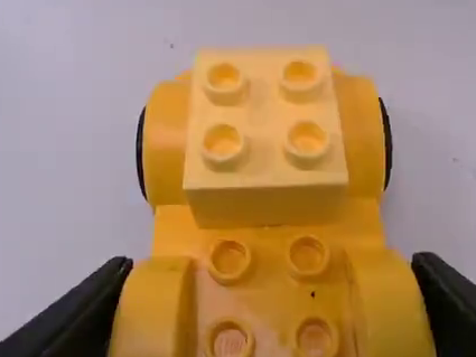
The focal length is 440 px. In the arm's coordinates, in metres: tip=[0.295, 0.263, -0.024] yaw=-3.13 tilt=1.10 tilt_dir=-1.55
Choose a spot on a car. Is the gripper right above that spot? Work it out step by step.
Car: at (270, 240)
Where the gripper would land: (275, 281)
Offset right in the picture ≈ -0.001 m
Offset up in the picture ≈ 0.004 m
Picture right, in the arm's axes = (cos(yaw), sin(yaw)) = (cos(-3.13), sin(-3.13)) = (-1.000, -0.012)
Picture up, in the arm's axes = (-sin(yaw), cos(yaw)) = (0.012, -1.000)
Move = offset right · picture right + offset up · picture up = -0.001 · (-1.000, -0.012) + 0.004 · (0.012, -1.000) = (0.001, -0.004) m
Target = tip + move = (0.295, 0.263) + (0.001, -0.004) = (0.296, 0.259) m
Distance to move = √(0.001² + (-0.004)²) = 0.004 m
Lined up (within 0.02 m)? 0.004 < 0.02, so yes
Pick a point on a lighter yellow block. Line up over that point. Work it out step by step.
Lighter yellow block: at (263, 115)
Where the gripper would land: (275, 281)
Offset right in the picture ≈ -0.002 m
Offset up in the picture ≈ 0.024 m
Picture right, in the arm's axes = (cos(yaw), sin(yaw)) = (cos(-3.13), sin(-3.13)) = (-1.000, -0.012)
Picture up, in the arm's axes = (-sin(yaw), cos(yaw)) = (0.012, -1.000)
Move = offset right · picture right + offset up · picture up = -0.002 · (-1.000, -0.012) + 0.024 · (0.012, -1.000) = (0.002, -0.024) m
Target = tip + move = (0.295, 0.263) + (0.002, -0.024) = (0.297, 0.239) m
Distance to move = √(0.002² + (-0.024)²) = 0.024 m
Lined up to begin with (within 0.02 m)? 0.024 ≥ 0.02, so no
